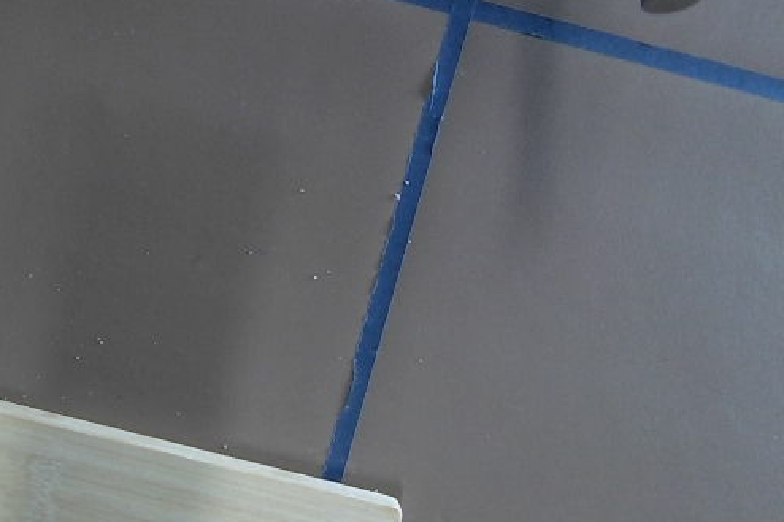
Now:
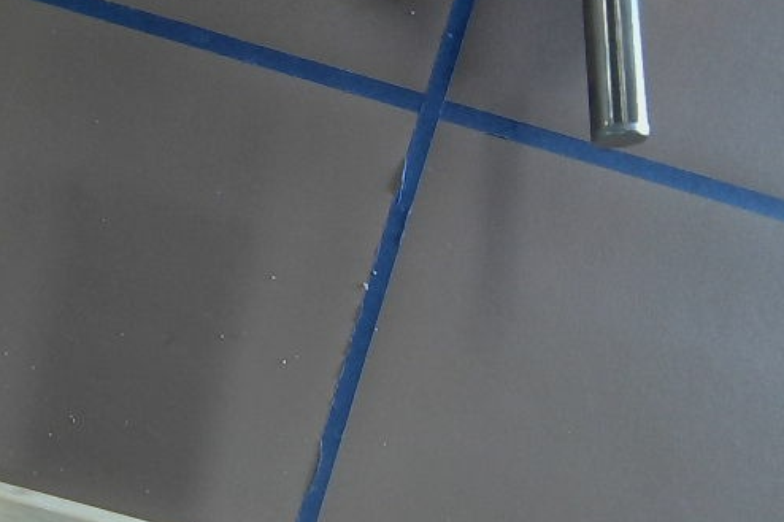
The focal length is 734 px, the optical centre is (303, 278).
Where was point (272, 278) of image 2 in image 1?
[300, 191]
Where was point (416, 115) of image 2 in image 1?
[447, 16]
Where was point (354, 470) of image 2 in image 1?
[390, 387]
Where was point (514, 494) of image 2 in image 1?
[557, 409]
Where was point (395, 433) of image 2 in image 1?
[432, 349]
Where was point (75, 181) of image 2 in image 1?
[95, 96]
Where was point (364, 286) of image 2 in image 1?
[396, 197]
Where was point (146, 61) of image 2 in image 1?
out of view
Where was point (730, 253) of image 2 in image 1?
[780, 152]
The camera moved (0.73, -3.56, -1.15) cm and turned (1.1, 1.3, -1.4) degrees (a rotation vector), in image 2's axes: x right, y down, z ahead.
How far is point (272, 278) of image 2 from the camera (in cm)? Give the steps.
In image 1: (300, 191)
Lens distortion: small
Corrected for the turn = (300, 191) rotated by (-1.1, -1.3, 1.4) degrees = (285, 205)
Parallax in y = 205 - 278 = -73 px
Pixels from centre = 205 - 278 = -73 px
Depth = (focal length · move down - pixels from centre · move ahead) / parallax = (734 · (-3.56) - (-73) · (-1.15)) / (-73) = (-2613.04 - 83.95) / (-73) = -2696.99 / (-73) = 36.9 cm
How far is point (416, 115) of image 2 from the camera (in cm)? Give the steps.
In image 1: (447, 16)
Lens distortion: small
Corrected for the turn = (447, 16) rotated by (-1.1, -1.3, 1.4) degrees = (435, 36)
Parallax in y = 36 - 115 = -79 px
Pixels from centre = 36 - 278 = -242 px
Depth = (focal length · move down - pixels from centre · move ahead) / parallax = (734 · (-3.56) - (-242) · (-1.15)) / (-79) = (-2613.04 - 278.3) / (-79) = -2891.34 / (-79) = 36.6 cm
